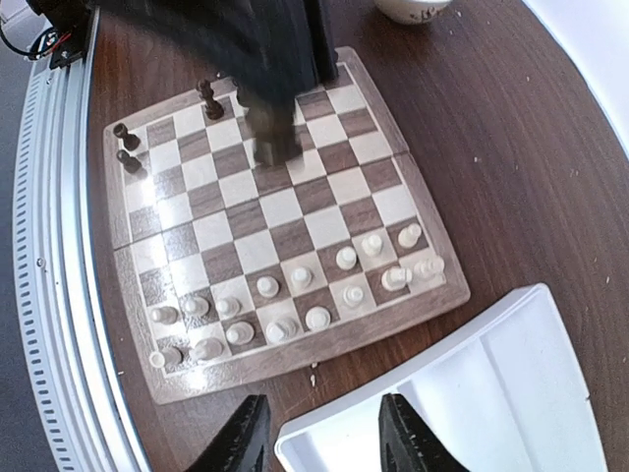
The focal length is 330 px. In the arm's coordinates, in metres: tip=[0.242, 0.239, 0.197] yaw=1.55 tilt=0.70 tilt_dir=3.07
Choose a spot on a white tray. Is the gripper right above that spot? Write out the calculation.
White tray: pixel (498, 388)
Going straight down, the gripper lands at: (316, 362)
Error right in the picture ≈ 0.171 m
Error up in the picture ≈ -0.043 m
Picture right, in the arm's axes = (cos(yaw), sin(yaw)) = (cos(1.55), sin(1.55)) = (0.021, 1.000)
Picture up, in the arm's axes = (-sin(yaw), cos(yaw)) = (-1.000, 0.021)
Move = error right × picture right + error up × picture up = 0.171 × (0.021, 1.000) + (-0.043) × (-1.000, 0.021) = (0.047, 0.170) m
Goal = tip + move = (0.242, 0.239) + (0.047, 0.170) = (0.289, 0.409) m
Length of the move = √(0.047² + 0.170²) = 0.176 m
Lined up (within 0.02 m)? 0.176 ≥ 0.02, so no
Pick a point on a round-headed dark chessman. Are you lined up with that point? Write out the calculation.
Round-headed dark chessman: pixel (130, 140)
Going straight down, the gripper lands at: (316, 362)
Error right in the picture ≈ -0.181 m
Error up in the picture ≈ 0.194 m
Picture right, in the arm's axes = (cos(yaw), sin(yaw)) = (cos(1.55), sin(1.55)) = (0.021, 1.000)
Picture up, in the arm's axes = (-sin(yaw), cos(yaw)) = (-1.000, 0.021)
Move = error right × picture right + error up × picture up = -0.181 × (0.021, 1.000) + 0.194 × (-1.000, 0.021) = (-0.198, -0.177) m
Goal = tip + move = (0.242, 0.239) + (-0.198, -0.177) = (0.044, 0.062) m
Length of the move = √((-0.198)² + (-0.177)²) = 0.266 m
Lined up (within 0.02 m)? 0.266 ≥ 0.02, so no
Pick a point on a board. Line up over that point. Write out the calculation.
Board: pixel (206, 221)
Going straight down, the gripper lands at: (316, 362)
Error right in the picture ≈ -0.093 m
Error up in the picture ≈ 0.114 m
Picture right, in the arm's axes = (cos(yaw), sin(yaw)) = (cos(1.55), sin(1.55)) = (0.021, 1.000)
Picture up, in the arm's axes = (-sin(yaw), cos(yaw)) = (-1.000, 0.021)
Move = error right × picture right + error up × picture up = -0.093 × (0.021, 1.000) + 0.114 × (-1.000, 0.021) = (-0.116, -0.091) m
Goal = tip + move = (0.242, 0.239) + (-0.116, -0.091) = (0.126, 0.148) m
Length of the move = √((-0.116)² + (-0.091)²) = 0.147 m
Already lined up (within 0.02 m)? 0.147 ≥ 0.02, so no
